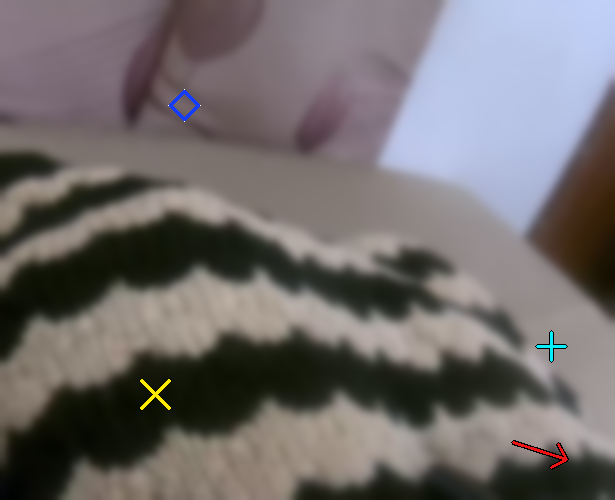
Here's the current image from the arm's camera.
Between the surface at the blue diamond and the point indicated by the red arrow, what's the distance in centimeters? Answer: 32.5
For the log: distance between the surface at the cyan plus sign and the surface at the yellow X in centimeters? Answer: 36.8
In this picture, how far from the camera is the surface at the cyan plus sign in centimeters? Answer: 40.0
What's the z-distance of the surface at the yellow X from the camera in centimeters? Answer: 9.7
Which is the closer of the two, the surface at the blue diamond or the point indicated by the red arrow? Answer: point indicated by the red arrow
